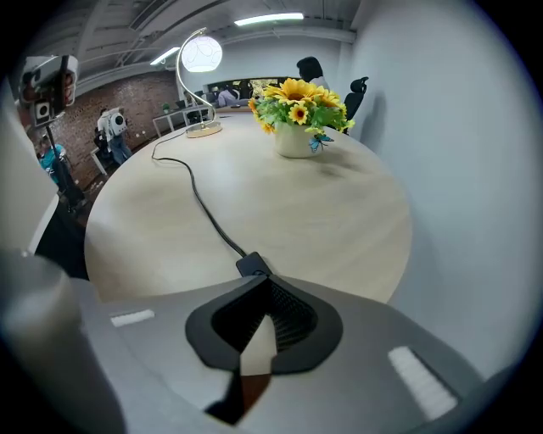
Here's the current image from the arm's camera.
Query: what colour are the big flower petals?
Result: The petals are yellow.
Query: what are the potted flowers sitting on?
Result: They're on the pale round-edged table.
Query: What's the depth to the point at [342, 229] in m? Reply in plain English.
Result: It's about 0.15 metres away.
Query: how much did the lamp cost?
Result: Can't tell the lamp's price from a photo.
